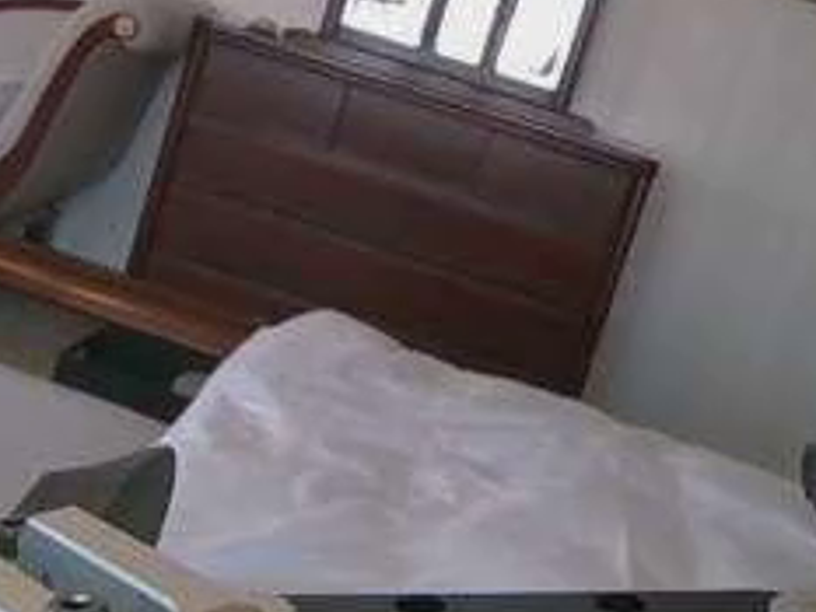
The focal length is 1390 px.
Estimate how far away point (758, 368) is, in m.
3.623
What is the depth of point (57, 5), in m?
3.642
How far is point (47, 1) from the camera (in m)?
3.641
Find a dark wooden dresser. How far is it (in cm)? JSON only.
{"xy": [362, 190], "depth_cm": 323.9}
